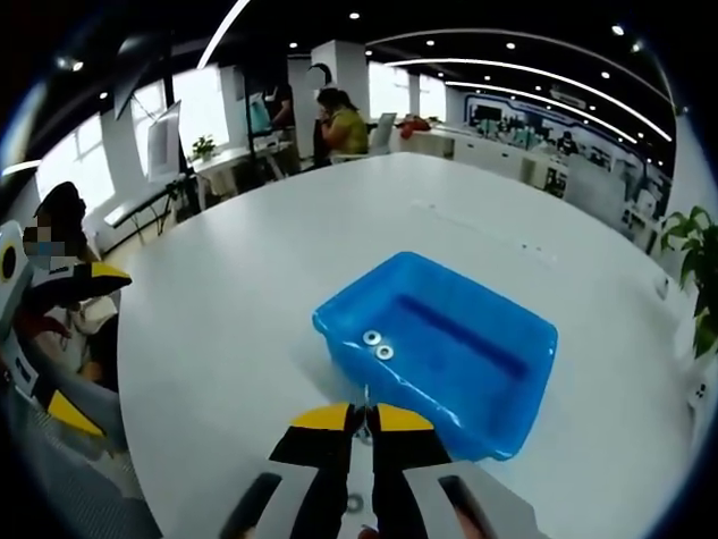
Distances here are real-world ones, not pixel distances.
Q: What's the length of the vector from the point at (484, 272) to the point at (388, 363)? Answer in a sentence.
A: The distance from the point at (484, 272) to the point at (388, 363) is 19.0 cm.
Q: Give the 3D distance separating the point at (301, 401) and the point at (238, 238). Answer in a sentence.
A: The distance from the point at (301, 401) to the point at (238, 238) is 32.5 cm.
Q: Which one's nearer, the point at (238, 238) or the point at (388, 363)? Answer in a sentence.
A: Of the point at (238, 238) and the point at (388, 363), the shallower in depth is the point at (388, 363).
Q: From the camera, how far is the point at (259, 392)? Answer in a sentence.
A: Measured from the camera, the point at (259, 392) is 17.2 cm away.
Q: In this picture, how far from the camera is the point at (301, 401)? Answer in a sentence.
A: The depth of the point at (301, 401) is 16.7 cm.
Q: Check whether the point at (498, 196) lies at a greater depth than the point at (484, 272). (Y/N)
A: Y
